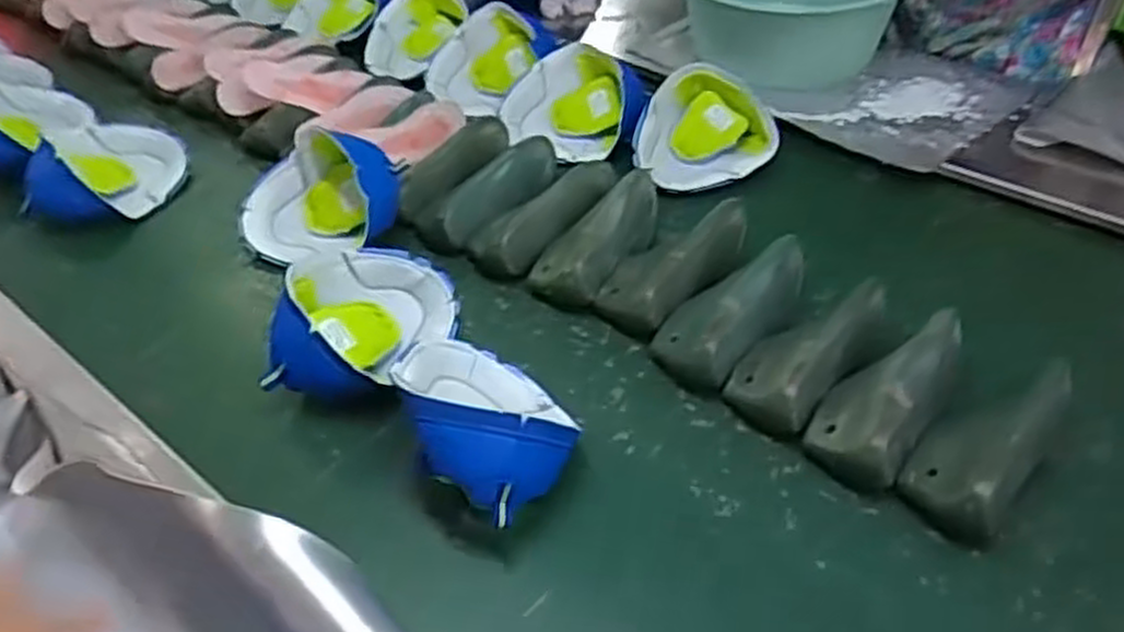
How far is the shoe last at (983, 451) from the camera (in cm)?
67.1
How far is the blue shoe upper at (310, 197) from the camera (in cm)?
93.0
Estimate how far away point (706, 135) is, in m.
0.984
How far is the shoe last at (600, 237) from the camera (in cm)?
89.2
